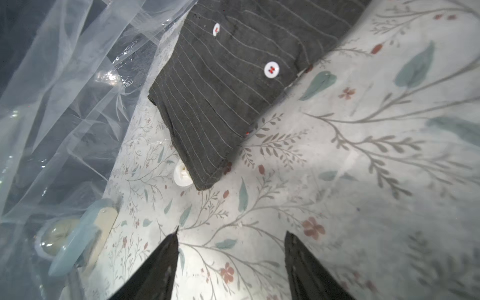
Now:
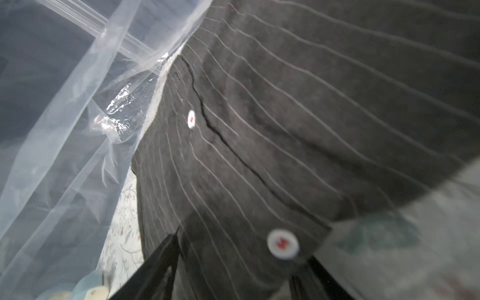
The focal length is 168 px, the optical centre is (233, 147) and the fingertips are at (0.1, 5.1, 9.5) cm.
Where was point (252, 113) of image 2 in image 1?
[258, 10]
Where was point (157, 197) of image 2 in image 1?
[187, 87]
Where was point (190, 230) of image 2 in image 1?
[216, 89]
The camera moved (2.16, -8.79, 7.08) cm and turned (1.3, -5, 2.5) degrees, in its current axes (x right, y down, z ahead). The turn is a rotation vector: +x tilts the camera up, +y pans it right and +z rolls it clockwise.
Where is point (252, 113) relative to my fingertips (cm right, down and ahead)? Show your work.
Same point in image 1: (258, 10)
Lens distortion: small, but non-square pixels can throw off triangulation
Depth by eye ≈ 8.7 cm
Right of the camera ≈ 1.0 cm
Down from the camera ≈ -1.6 cm
From the fingertips = (right, down, depth) − fingertips = (1.0, -1.6, 8.7) − (0.1, 5.1, 9.5) = (0.9, -6.7, -0.8) cm
Would the fingertips close on that exact spot? no
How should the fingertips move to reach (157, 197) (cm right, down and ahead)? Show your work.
Same point in image 1: (187, 87)
Lens distortion: small, but non-square pixels can throw off triangulation
Depth by eye ≈ 14.1 cm
Right of the camera ≈ -6.3 cm
Down from the camera ≈ 3.9 cm
From the fingertips = (right, down, depth) − fingertips = (-6.3, 3.9, 14.1) − (0.1, 5.1, 9.5) = (-6.4, -1.2, 4.6) cm
Would the fingertips close on that exact spot? no
